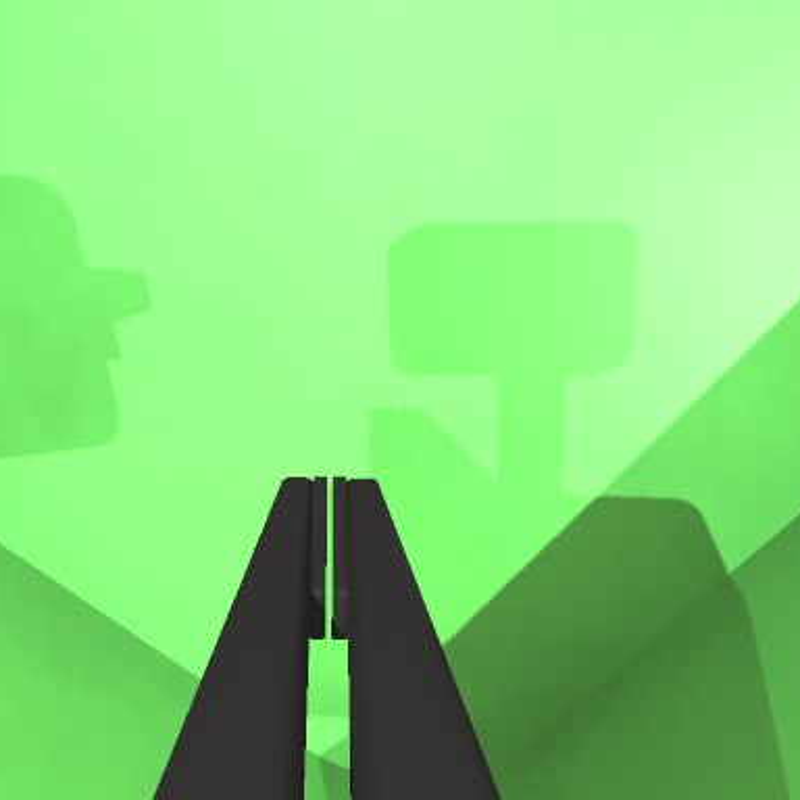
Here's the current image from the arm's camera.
- What translation, sideways and vertical only, points the jaws at the spot at [609, 146]?
- Right 2.5 in, up 1.3 in
- Say whether the arm needs to shift left or right to align with the spot at [661, 371].
- Right
- Please find the distance between the bin at [330, 303] and the gripper's fingertips.
- About 3.5 in
- For this image, determine the depth of the spot at [609, 146].
- About 6.6 in
